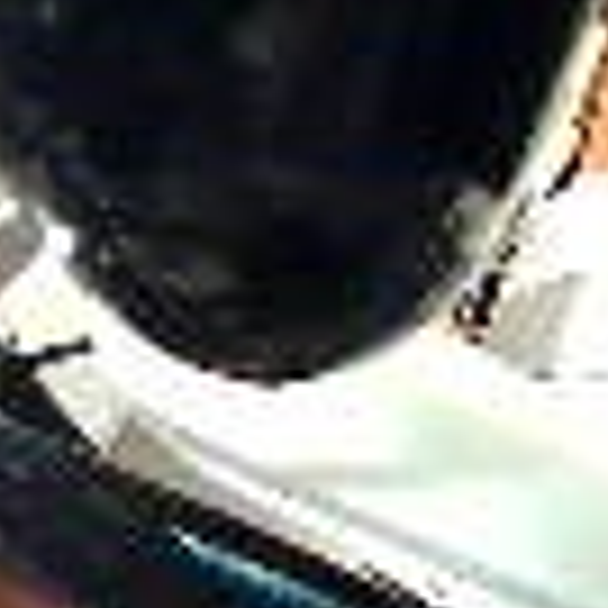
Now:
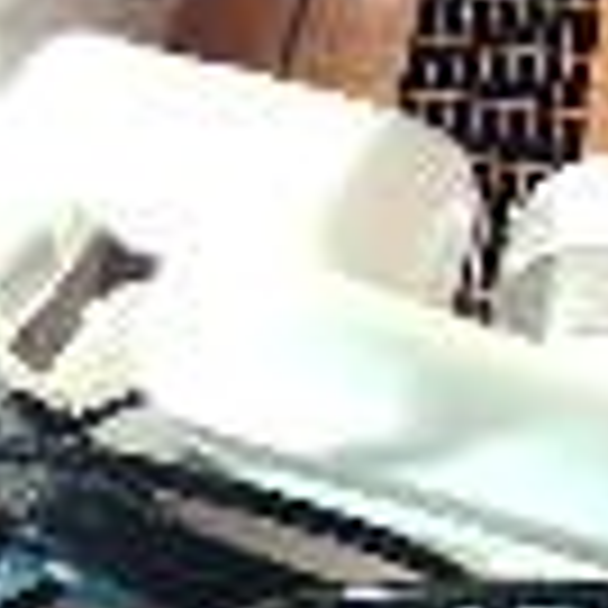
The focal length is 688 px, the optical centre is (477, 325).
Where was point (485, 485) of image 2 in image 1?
[464, 522]
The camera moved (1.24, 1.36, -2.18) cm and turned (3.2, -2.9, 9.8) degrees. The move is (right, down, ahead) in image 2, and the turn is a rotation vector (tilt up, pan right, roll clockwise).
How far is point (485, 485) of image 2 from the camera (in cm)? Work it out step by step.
Match in image 1: (464, 522)
Lens distortion: small
With the camera's turn undone = (464, 522) rotated by (-3.2, 2.9, -9.8) degrees = (536, 561)
Parallax in y = 561 - 485 = 76 px
Pixels from centre = 561 - 325 = 236 px
Depth = (focal length * move down - pixels from centre * move ahead) / parallax = (688 * 1.36 - 236 * (-2.18)) / 76 = (935.68 - (-514.48)) / 76 = 1450.16 / 76 = 19.1 cm
